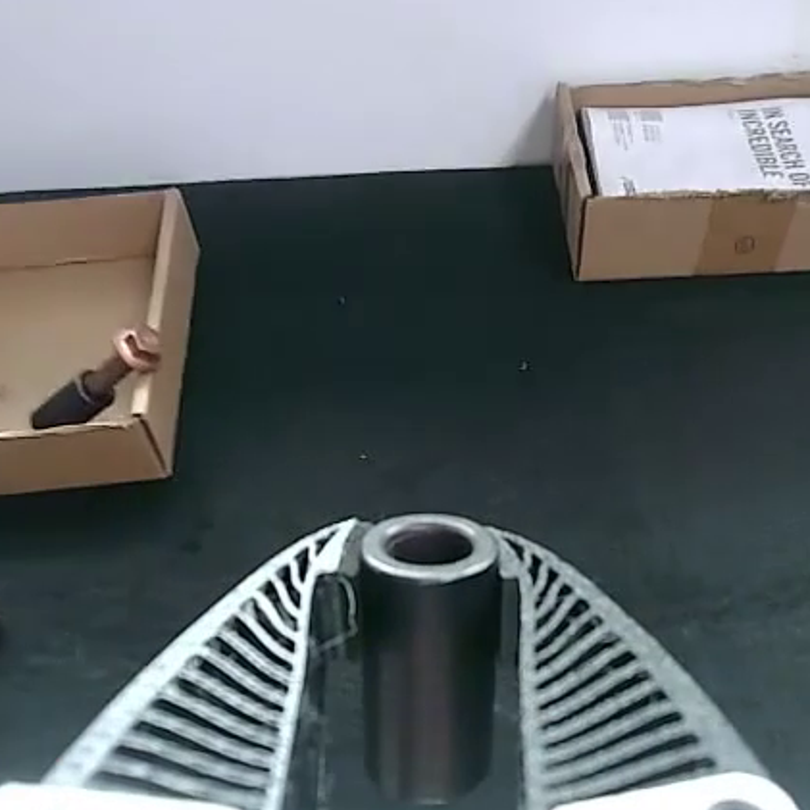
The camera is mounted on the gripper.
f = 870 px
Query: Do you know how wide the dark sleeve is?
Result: 1.9 cm.
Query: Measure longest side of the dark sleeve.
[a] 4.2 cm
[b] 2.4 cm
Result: a
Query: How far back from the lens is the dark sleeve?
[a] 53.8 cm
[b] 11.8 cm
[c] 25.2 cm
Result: b
